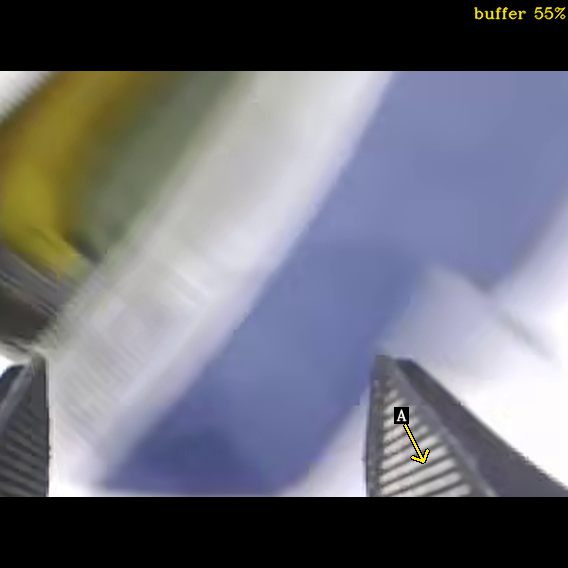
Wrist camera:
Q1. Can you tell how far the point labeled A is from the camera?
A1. The depth is 9.8 centimetres.

